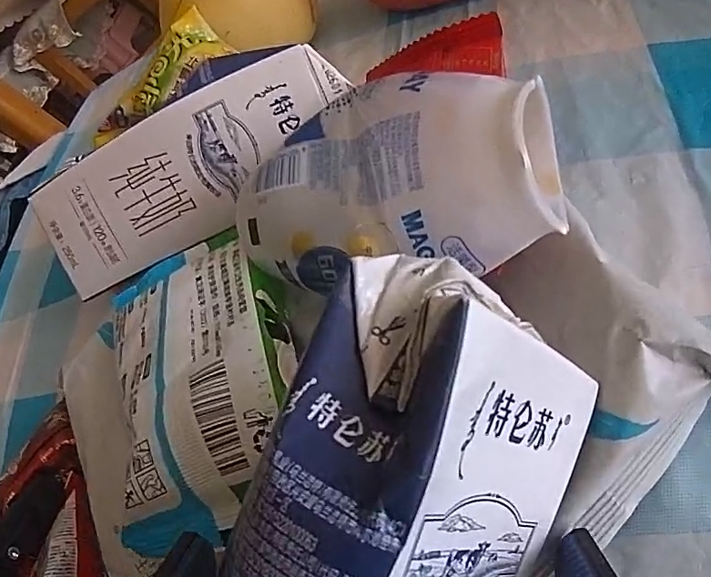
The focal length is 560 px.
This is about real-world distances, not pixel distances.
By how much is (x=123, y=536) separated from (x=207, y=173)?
12.7cm

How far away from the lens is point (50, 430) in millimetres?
215

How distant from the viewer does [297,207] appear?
0.15 m

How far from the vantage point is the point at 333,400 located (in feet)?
0.26

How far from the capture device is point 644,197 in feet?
0.50

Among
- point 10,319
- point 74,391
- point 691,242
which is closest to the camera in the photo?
point 691,242

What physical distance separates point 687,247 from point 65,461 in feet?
0.79

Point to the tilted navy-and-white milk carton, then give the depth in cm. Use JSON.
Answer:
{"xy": [379, 576], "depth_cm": 7.2}

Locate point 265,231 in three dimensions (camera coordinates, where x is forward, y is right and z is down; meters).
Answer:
(0.156, -0.025, -0.016)

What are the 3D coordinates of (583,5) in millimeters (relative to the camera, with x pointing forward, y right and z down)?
(202, 91, -124)

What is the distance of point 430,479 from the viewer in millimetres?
74

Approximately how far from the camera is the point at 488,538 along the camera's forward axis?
3.40 inches

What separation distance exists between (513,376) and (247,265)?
10.5cm

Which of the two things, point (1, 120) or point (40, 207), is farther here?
point (1, 120)

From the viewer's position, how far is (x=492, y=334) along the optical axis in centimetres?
7.9

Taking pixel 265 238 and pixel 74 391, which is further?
pixel 74 391

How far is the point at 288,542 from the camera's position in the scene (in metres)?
0.07

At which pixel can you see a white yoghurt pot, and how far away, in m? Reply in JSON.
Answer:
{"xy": [406, 177], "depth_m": 0.127}

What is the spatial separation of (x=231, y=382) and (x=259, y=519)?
0.07 metres
